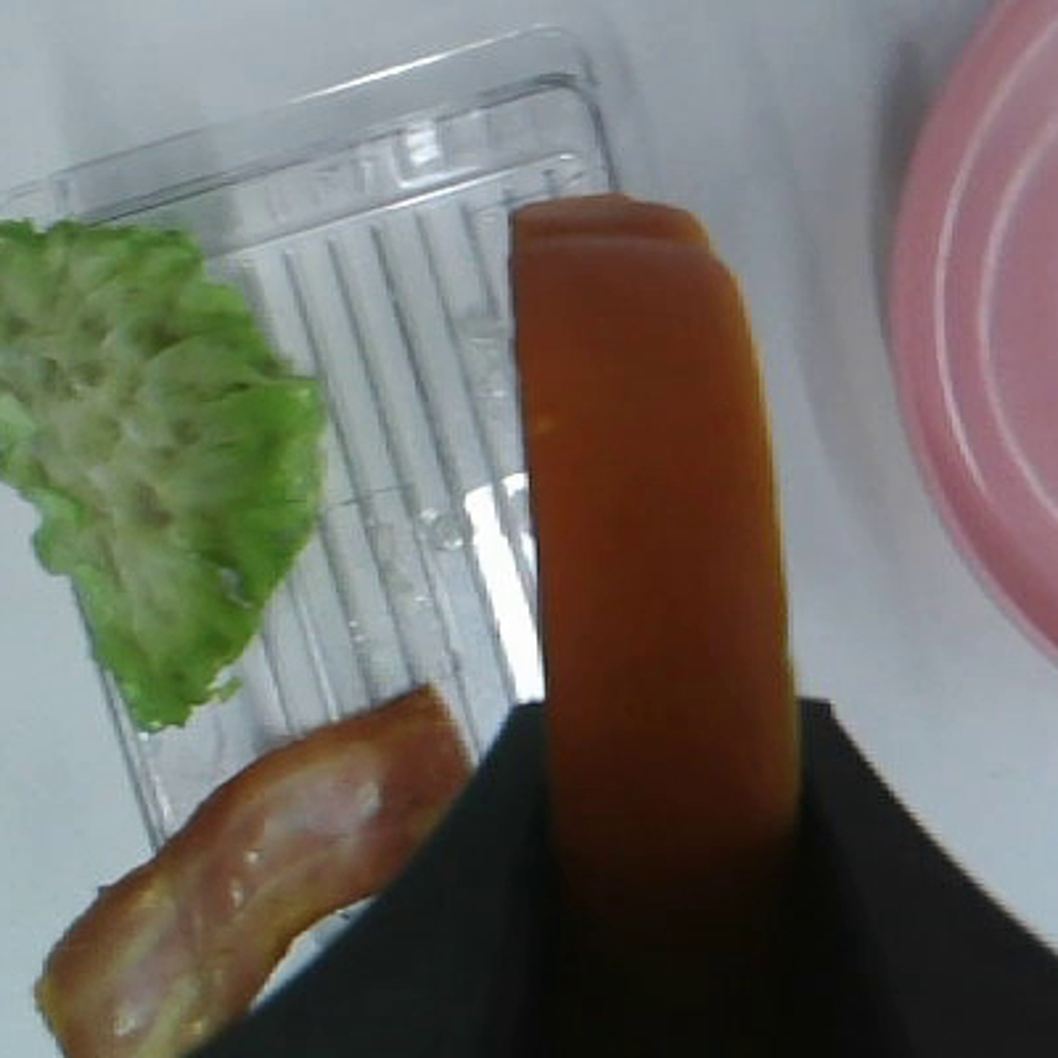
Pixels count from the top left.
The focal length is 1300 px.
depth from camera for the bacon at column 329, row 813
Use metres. 0.318 m
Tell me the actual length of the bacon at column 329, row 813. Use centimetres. 10.7 cm
